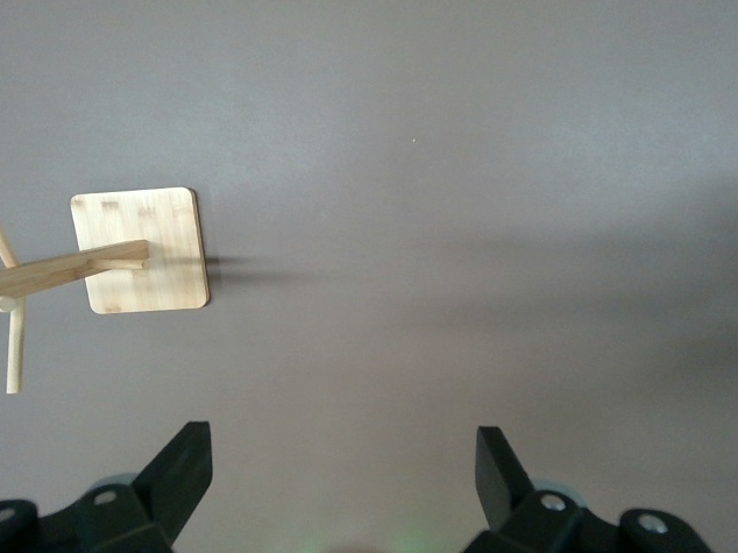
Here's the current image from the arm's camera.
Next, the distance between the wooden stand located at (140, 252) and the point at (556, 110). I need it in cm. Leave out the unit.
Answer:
55.5
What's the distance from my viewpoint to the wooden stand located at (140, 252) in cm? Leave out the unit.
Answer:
57.0
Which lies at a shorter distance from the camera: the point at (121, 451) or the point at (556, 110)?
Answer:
point at (556, 110)
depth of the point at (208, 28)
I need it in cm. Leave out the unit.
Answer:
55.2
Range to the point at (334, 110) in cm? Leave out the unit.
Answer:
56.7
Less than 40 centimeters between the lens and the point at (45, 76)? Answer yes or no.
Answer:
no
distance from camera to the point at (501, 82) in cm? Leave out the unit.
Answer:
55.8
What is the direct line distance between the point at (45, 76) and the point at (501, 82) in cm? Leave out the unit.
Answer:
56.7
